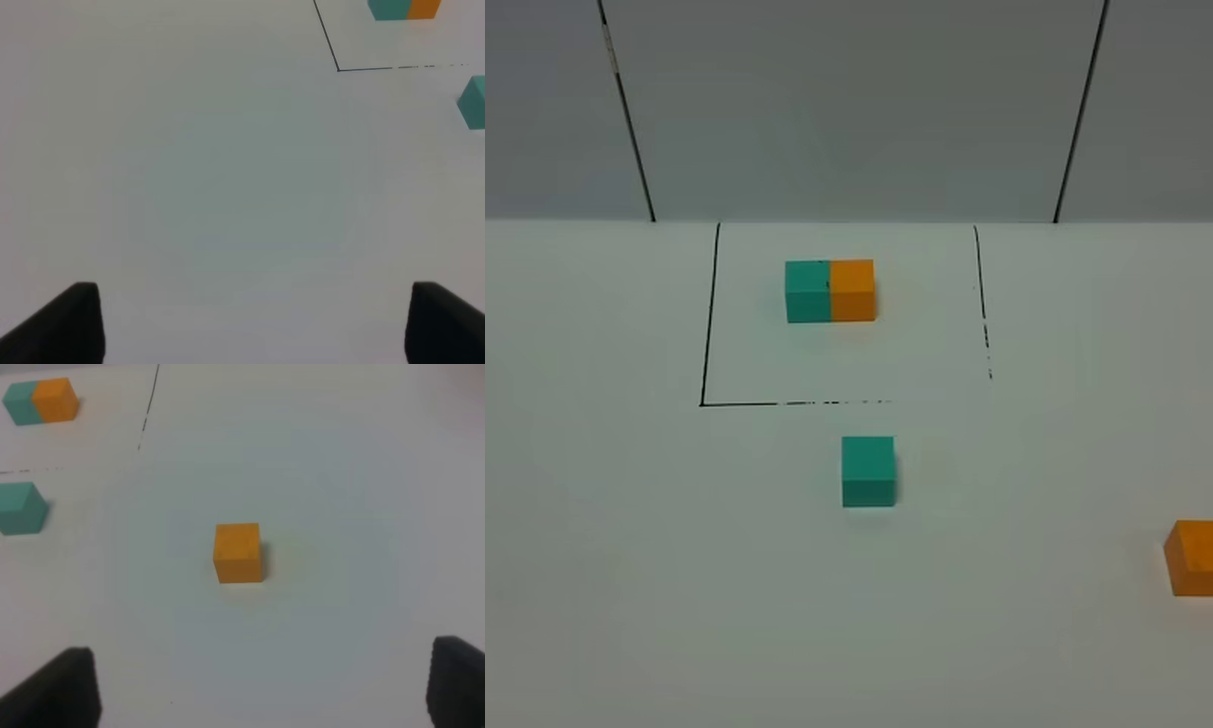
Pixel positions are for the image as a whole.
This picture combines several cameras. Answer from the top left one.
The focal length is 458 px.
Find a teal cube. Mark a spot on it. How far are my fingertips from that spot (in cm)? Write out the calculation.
Where the fingertips would meet: at (259, 297), depth ≈ 12.4 cm
Teal cube: at (474, 102), depth ≈ 48.7 cm
Forward = object depth − fingertip depth = 48.7 − 12.4 = 36.3 cm
Right of the fingertips ≈ 23.5 cm
Down from the fingertips ≈ -11.6 cm
Straight-line distance = √(forward² + right² + down²) = √(36.3² + 23.5² + (-11.6)²) = 44.8 cm
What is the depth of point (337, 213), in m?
0.415
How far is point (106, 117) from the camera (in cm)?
47.8
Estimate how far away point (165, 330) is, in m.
0.340
